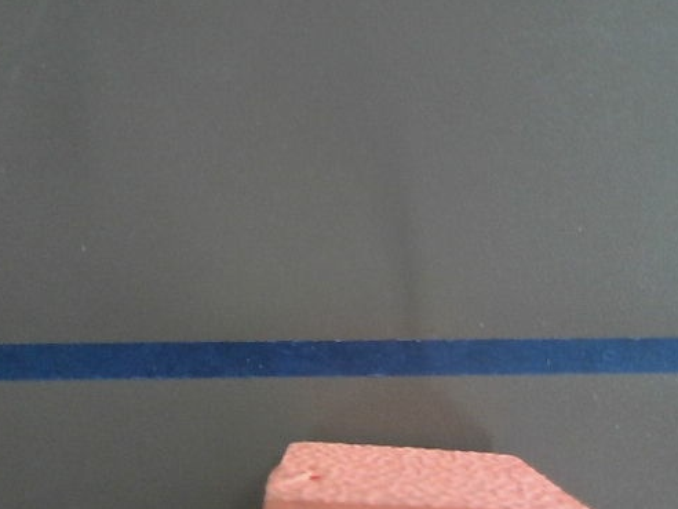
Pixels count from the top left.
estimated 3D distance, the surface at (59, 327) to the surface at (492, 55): 0.145m
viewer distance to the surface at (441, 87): 0.188m
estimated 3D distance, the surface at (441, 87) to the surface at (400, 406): 0.092m
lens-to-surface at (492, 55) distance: 0.189m
